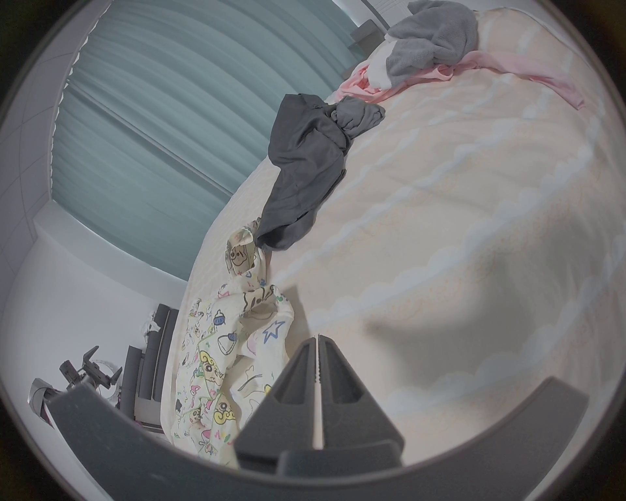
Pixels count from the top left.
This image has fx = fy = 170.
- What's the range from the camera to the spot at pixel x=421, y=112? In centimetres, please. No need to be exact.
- I'd say 18cm.
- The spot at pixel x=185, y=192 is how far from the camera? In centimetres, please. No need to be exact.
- Roughly 129cm from the viewpoint.
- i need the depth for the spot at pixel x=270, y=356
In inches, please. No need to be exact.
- Around 5in.
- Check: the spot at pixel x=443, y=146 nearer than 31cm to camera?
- yes
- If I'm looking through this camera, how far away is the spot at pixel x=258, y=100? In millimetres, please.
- Its depth is about 922mm.
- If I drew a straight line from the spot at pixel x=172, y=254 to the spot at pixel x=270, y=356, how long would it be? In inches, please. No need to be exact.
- 95in
